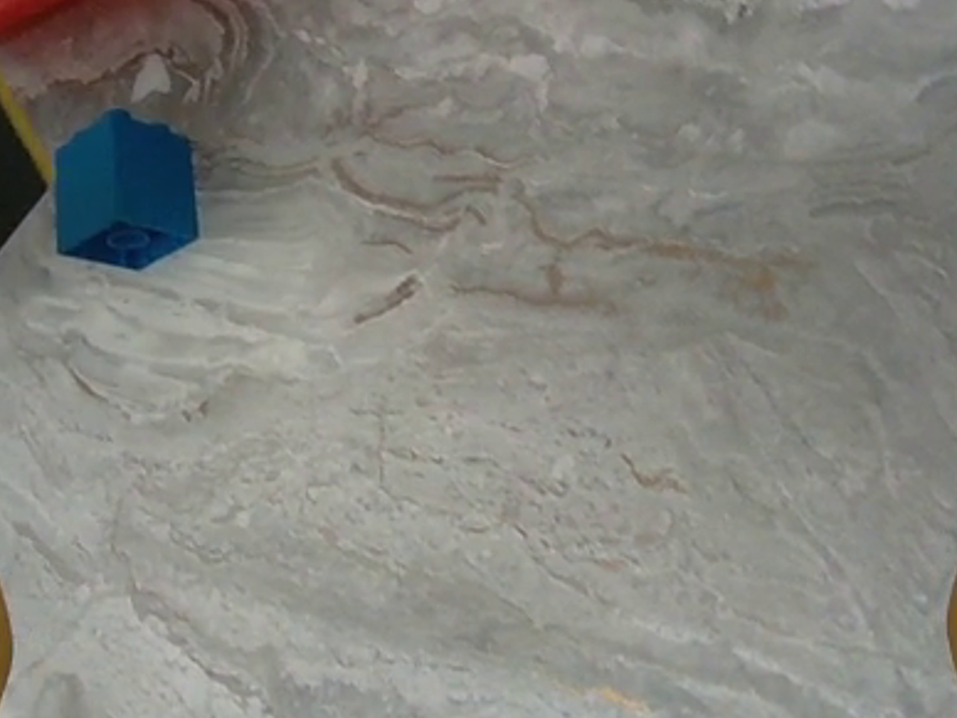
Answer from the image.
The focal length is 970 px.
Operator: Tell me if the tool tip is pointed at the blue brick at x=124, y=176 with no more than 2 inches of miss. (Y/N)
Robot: N
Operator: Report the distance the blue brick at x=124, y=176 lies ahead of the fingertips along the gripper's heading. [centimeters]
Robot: 20.9
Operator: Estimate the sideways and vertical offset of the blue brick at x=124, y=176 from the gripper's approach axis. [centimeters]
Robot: left by 10.8, down by 4.1
